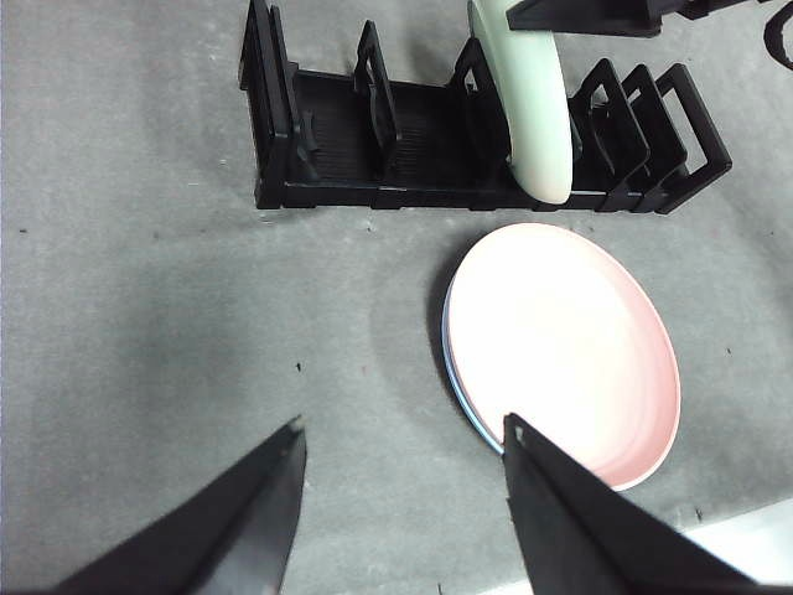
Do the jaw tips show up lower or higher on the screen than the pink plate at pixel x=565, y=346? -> lower
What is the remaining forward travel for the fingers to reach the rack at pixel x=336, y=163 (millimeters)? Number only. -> 332
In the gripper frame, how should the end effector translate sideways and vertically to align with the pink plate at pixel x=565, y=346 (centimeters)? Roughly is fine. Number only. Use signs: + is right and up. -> (12, -12)
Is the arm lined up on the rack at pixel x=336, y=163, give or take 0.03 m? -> no
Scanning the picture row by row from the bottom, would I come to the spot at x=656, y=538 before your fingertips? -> yes
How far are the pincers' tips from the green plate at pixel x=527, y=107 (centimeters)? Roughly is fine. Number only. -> 28
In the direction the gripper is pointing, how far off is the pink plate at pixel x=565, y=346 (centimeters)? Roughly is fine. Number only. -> 30
